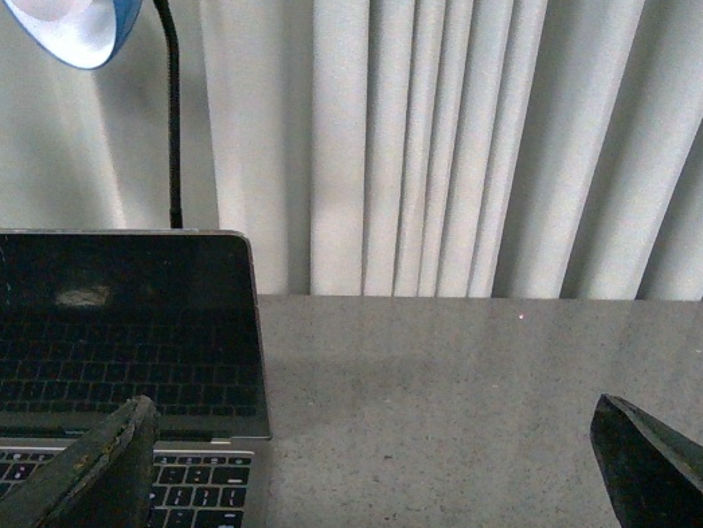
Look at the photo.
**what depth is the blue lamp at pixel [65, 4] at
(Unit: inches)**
I'd estimate 14 inches.

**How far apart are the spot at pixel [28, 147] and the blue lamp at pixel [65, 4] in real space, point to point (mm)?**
approx 266 millimeters

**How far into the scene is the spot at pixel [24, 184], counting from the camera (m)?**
Close to 0.57 meters.

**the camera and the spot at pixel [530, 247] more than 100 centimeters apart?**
No.

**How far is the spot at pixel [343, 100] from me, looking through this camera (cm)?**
It's 51 centimeters away.

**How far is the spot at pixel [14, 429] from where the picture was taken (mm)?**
The spot at pixel [14, 429] sits about 405 millimeters away.

